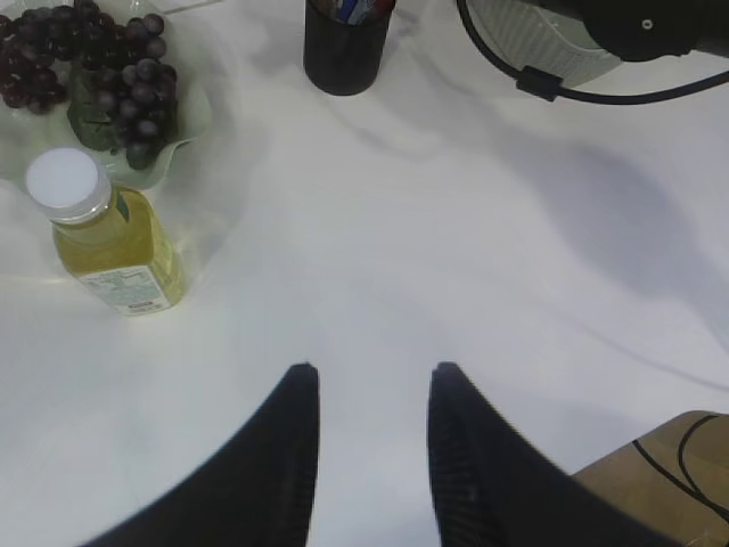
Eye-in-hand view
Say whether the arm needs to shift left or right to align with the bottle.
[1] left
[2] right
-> 1
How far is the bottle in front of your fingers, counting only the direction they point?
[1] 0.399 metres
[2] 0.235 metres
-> 2
